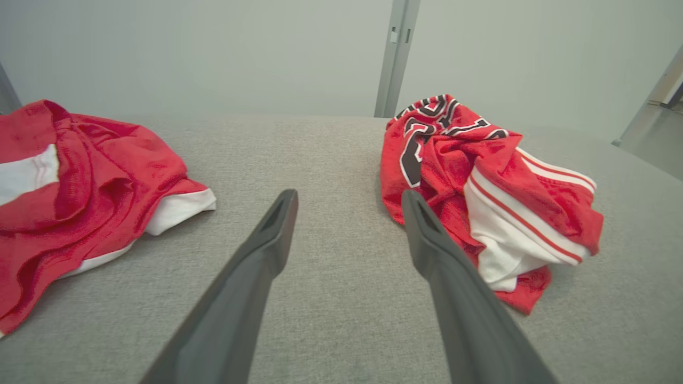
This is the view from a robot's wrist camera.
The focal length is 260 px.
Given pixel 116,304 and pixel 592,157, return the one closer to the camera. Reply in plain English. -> Going with pixel 116,304.
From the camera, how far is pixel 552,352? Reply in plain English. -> It's 17.2 cm away.
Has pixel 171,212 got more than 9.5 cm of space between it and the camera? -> Yes.
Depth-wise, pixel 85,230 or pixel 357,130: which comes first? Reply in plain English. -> pixel 85,230
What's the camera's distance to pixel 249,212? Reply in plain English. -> Approximately 23.6 cm.
